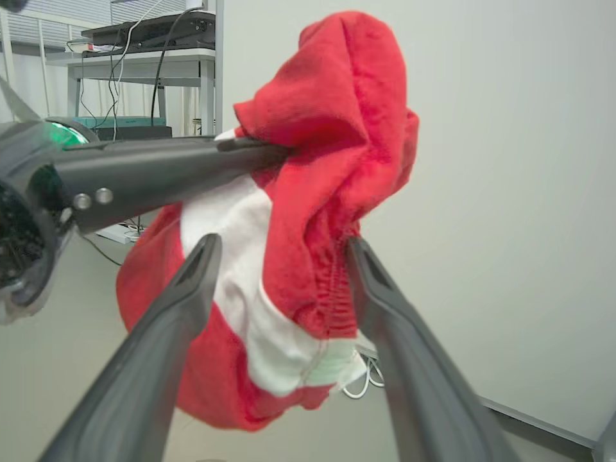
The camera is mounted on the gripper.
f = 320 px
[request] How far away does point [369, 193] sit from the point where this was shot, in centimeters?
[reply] Around 9.9 cm.
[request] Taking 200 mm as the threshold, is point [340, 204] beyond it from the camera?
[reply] No.
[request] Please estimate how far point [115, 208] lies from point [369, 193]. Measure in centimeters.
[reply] About 8.0 cm apart.
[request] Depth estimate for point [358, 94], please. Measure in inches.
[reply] I'd say 4.2 in.
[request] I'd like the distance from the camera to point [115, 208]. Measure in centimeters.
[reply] Around 9.5 cm.
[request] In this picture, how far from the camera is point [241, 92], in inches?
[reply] Depth: 30.2 in.
